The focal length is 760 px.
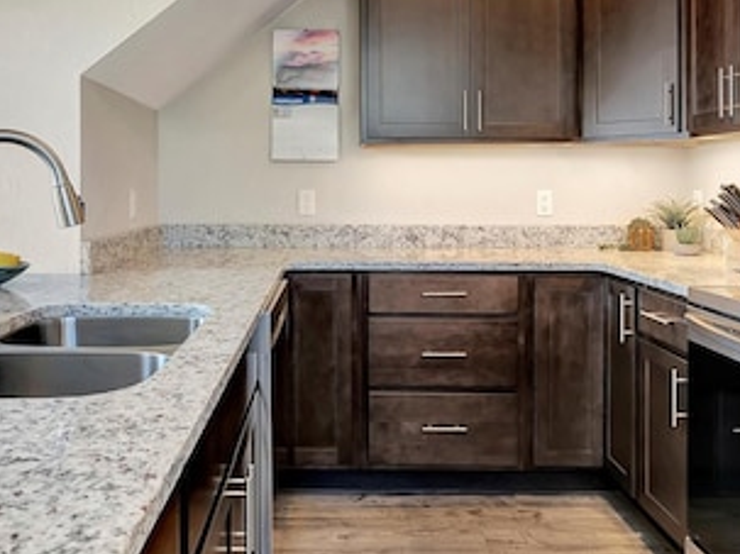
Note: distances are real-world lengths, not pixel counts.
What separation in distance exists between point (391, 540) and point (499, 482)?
613 millimetres

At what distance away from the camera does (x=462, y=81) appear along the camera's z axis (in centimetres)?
307

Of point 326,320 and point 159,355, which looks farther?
point 326,320

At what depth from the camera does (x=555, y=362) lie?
2.92 m

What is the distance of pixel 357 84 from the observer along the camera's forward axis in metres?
3.37

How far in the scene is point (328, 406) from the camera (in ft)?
9.58

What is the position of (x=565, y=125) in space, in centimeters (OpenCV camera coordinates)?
(79, -63, 311)

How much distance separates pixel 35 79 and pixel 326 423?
1.60 metres

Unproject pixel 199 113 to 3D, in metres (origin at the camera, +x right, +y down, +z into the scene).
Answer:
(-0.78, -0.75, 3.35)

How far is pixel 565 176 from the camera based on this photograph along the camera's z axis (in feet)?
11.3

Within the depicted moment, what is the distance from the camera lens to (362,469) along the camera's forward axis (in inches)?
116

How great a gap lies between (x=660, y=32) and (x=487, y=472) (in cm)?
179

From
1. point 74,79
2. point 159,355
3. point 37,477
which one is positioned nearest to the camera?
point 37,477

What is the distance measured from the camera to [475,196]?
11.3 ft

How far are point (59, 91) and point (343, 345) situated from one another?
1.35 meters

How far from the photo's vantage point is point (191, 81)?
3268mm

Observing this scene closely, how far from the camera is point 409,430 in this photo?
9.67ft

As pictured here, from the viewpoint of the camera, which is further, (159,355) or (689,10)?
(689,10)

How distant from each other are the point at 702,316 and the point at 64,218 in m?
1.64

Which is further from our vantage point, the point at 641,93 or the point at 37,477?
the point at 641,93

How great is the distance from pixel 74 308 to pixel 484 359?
1.61 meters

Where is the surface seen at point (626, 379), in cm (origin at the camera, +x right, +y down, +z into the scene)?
(87, 34, 273)

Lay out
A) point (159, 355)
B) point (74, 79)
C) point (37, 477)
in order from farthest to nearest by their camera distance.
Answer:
point (74, 79)
point (159, 355)
point (37, 477)
